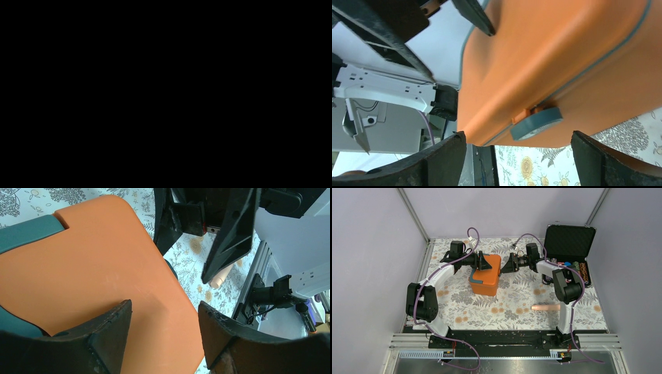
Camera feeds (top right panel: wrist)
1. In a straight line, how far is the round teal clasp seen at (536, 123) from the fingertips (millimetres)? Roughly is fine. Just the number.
21
